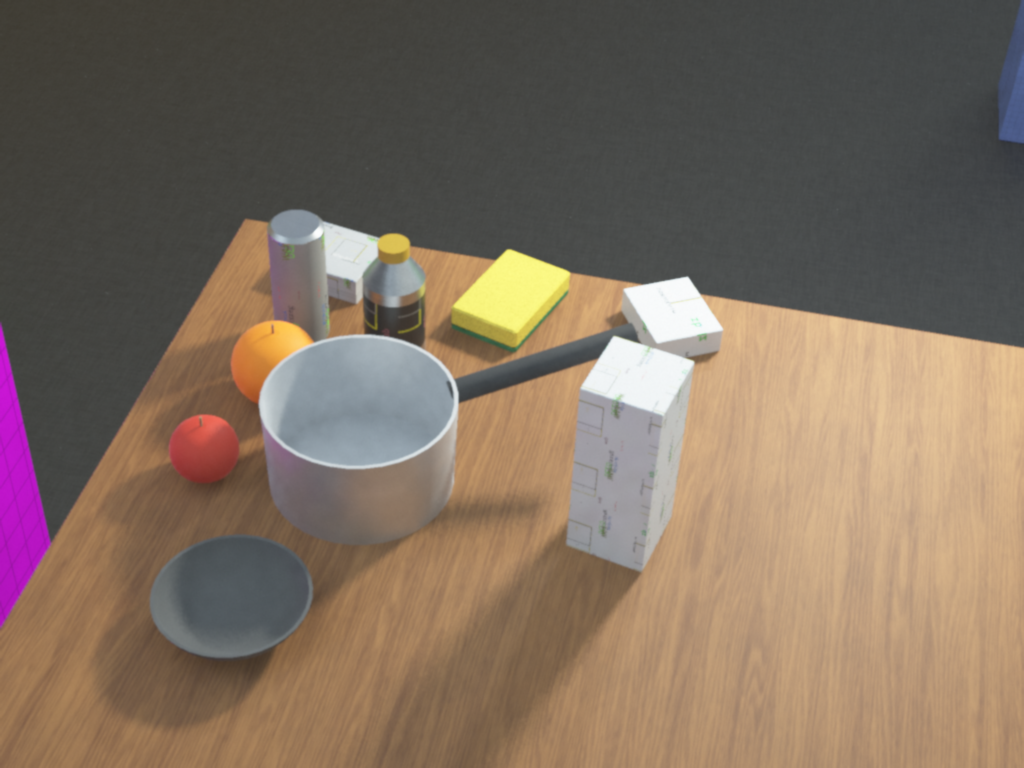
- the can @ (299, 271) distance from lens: 150 cm
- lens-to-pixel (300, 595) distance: 131 cm
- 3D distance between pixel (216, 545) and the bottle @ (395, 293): 30 cm
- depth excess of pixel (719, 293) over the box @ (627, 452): 145 cm
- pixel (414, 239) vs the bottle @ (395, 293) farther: Pixel (414, 239)
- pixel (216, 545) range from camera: 134 cm
